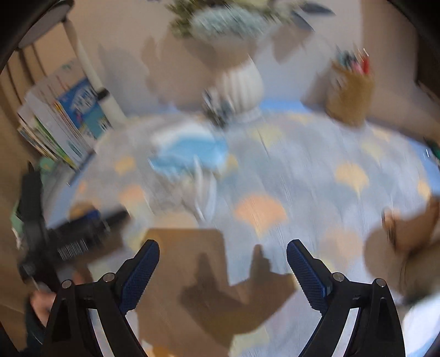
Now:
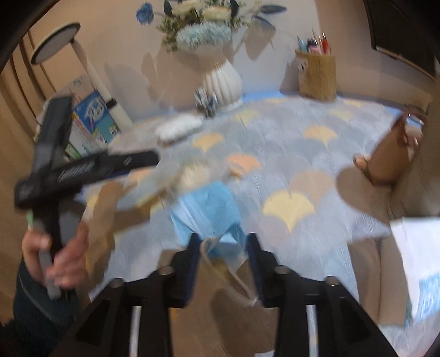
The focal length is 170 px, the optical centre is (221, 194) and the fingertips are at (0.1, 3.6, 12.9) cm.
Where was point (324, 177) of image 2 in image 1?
[354, 241]
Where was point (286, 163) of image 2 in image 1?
[315, 215]
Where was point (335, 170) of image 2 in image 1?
[365, 232]
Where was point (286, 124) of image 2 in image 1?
[315, 155]
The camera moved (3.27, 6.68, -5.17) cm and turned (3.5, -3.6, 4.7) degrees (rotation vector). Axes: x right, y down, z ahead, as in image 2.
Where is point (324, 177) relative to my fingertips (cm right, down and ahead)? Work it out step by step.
In image 1: (354, 241)
Lens distortion: too large to triangulate
Depth by eye ≈ 18.0 cm
Right of the camera ≈ 12.6 cm
Down from the camera ≈ -2.1 cm
Offset = (right, down, depth) - fingertips = (12.6, -2.1, 18.0) - (0.1, 3.6, 12.9) = (12.5, -5.7, 5.1) cm
Between the fingers? no
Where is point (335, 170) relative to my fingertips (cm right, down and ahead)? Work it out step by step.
In image 1: (365, 232)
Lens distortion: too large to triangulate
Depth by eye ≈ 18.0 cm
Right of the camera ≈ 14.5 cm
Down from the camera ≈ -3.1 cm
Offset = (right, down, depth) - fingertips = (14.5, -3.1, 18.0) - (0.1, 3.6, 12.9) = (14.4, -6.7, 5.1) cm
Between the fingers? no
